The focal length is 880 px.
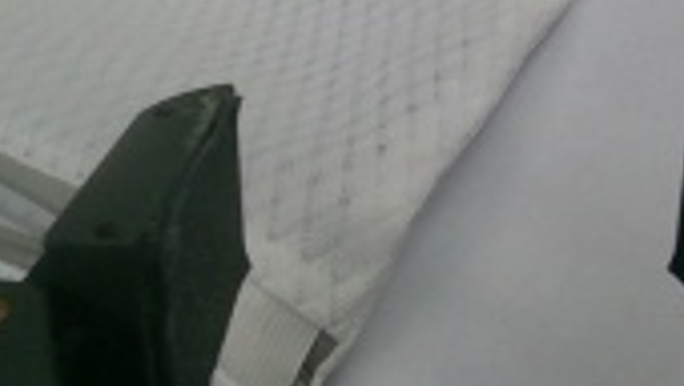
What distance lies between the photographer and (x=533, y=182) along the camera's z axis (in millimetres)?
183

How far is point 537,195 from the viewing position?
0.594 ft

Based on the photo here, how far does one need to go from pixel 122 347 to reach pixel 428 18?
0.528 feet

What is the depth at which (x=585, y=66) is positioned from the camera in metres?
0.202

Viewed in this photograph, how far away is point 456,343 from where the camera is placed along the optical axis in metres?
0.163

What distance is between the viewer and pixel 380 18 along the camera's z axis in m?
0.220

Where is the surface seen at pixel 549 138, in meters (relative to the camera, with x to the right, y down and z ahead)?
(0.046, -0.012, 0.190)

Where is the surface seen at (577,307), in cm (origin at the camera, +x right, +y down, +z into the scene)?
(4.5, 2.1, 16.4)

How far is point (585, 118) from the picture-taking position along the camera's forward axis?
19.2cm

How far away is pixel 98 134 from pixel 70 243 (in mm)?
137

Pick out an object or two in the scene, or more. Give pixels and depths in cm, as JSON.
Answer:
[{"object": "small fabric label", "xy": [271, 351], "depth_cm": 16.3}]

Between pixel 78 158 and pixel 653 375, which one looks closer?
pixel 653 375

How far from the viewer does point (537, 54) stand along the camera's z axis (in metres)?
0.207

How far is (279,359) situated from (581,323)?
0.056 meters

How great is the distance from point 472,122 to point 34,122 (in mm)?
102

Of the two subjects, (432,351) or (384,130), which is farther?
(384,130)

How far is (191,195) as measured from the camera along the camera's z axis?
0.082m
